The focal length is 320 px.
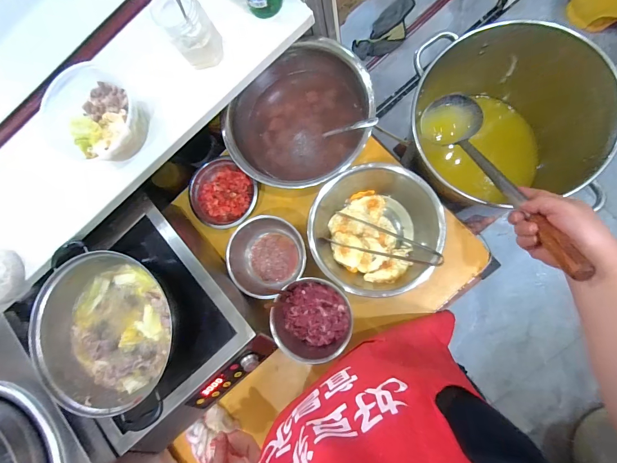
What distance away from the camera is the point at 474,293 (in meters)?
1.25

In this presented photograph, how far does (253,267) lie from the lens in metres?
0.74

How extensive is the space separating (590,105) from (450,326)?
0.51 metres

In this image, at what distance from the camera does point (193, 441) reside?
2.315 feet

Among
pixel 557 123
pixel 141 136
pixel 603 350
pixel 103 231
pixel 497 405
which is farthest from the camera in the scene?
pixel 497 405

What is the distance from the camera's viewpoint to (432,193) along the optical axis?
0.60 m

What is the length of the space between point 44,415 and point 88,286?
0.794ft

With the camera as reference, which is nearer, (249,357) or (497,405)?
(249,357)

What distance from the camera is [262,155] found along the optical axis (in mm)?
742

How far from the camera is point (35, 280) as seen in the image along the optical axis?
628mm

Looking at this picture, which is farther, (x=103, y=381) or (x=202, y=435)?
(x=202, y=435)

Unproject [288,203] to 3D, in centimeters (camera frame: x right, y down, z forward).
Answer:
(-4.6, -6.4, 74.5)

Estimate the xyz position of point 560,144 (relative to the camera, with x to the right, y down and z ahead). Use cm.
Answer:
(55.7, -19.2, 71.0)

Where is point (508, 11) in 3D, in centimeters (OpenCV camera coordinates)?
(81.9, -90.2, 132.2)

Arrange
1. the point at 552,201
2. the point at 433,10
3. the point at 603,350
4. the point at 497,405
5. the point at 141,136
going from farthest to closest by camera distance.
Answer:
the point at 433,10 > the point at 497,405 > the point at 141,136 > the point at 552,201 > the point at 603,350

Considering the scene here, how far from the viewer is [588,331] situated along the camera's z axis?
1.297 feet

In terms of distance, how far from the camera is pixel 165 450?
28.33 inches

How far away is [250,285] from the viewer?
0.75 m

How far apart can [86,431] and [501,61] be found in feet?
3.74

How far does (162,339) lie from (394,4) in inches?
61.69

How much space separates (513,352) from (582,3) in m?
1.38

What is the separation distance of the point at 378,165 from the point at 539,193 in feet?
0.85

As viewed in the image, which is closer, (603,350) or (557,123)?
(603,350)
